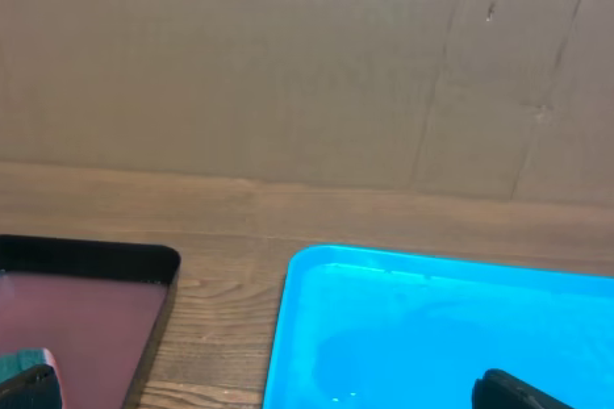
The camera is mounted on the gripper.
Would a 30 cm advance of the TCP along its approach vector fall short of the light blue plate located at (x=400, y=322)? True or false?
False.
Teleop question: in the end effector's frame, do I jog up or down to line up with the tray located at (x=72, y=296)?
In gripper coordinates, pointing straight at the tray located at (x=72, y=296) requires the gripper to move down.
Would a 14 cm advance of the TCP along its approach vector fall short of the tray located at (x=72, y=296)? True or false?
True.
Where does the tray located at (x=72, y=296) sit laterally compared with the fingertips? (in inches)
From here, 7 in to the left.
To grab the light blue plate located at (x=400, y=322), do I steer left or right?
It's right for the light blue plate located at (x=400, y=322).
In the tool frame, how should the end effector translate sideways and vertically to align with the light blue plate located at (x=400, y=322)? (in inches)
The alignment correction needed for the light blue plate located at (x=400, y=322) in the gripper's frame is 4 in to the right and 6 in down.
